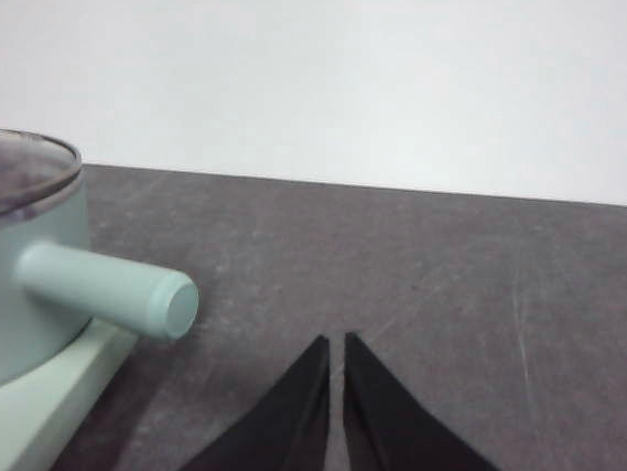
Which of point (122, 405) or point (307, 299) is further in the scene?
point (307, 299)

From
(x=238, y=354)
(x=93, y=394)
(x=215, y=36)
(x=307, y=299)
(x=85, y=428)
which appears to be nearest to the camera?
(x=93, y=394)

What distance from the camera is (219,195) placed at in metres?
0.672

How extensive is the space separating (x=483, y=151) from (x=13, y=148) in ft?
1.909

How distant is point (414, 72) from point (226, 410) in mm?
518

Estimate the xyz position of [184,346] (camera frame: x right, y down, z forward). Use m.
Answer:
(-0.096, 0.083, 0.377)

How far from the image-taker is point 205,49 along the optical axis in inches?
26.86

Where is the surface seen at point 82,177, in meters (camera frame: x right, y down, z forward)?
(-0.129, -0.033, 0.286)

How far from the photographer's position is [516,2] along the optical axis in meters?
0.621

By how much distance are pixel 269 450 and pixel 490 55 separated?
2.230ft

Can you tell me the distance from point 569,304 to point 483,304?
0.083 metres

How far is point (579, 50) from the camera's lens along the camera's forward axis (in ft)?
2.085

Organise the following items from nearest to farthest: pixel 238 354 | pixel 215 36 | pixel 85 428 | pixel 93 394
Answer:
pixel 93 394, pixel 85 428, pixel 238 354, pixel 215 36

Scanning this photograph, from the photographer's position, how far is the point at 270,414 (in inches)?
3.32

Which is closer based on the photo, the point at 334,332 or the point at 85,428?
the point at 85,428

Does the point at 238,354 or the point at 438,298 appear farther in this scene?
the point at 438,298

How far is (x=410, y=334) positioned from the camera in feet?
1.322

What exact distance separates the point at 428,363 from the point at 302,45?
470mm

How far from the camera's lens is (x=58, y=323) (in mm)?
270

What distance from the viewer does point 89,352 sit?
0.919 feet

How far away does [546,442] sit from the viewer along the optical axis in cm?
30.5

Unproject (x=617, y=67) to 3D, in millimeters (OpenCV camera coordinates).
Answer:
(400, -221, 639)

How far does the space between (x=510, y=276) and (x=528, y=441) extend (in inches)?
8.91
